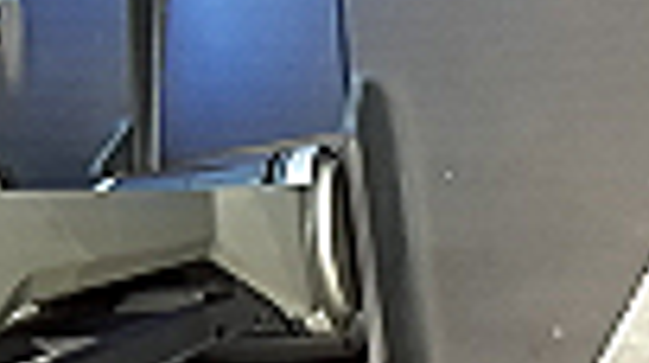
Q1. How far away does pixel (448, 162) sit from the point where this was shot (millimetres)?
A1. 389 millimetres

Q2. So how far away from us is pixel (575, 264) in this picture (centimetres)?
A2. 36.2 centimetres

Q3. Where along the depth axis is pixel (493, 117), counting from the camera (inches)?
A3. 15.3 inches

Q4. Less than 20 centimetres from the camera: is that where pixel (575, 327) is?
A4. no

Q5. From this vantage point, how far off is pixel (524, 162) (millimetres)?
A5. 379 millimetres

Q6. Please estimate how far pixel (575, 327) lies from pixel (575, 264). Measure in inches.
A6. 1.5 inches

